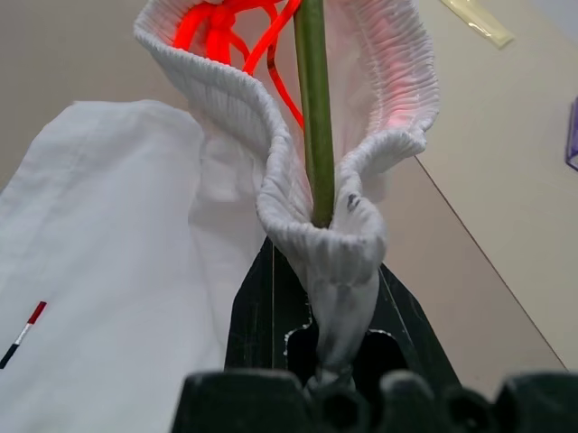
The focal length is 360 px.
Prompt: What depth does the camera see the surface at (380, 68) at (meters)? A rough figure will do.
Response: 0.11 meters

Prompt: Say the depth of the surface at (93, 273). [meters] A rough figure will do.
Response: 0.21 meters

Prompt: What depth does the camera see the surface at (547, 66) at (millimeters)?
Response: 464 millimeters

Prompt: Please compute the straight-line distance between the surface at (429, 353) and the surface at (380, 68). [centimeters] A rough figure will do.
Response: 9 centimeters

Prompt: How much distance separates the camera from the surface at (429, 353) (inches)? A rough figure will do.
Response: 2 inches

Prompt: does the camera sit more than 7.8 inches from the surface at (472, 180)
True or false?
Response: True

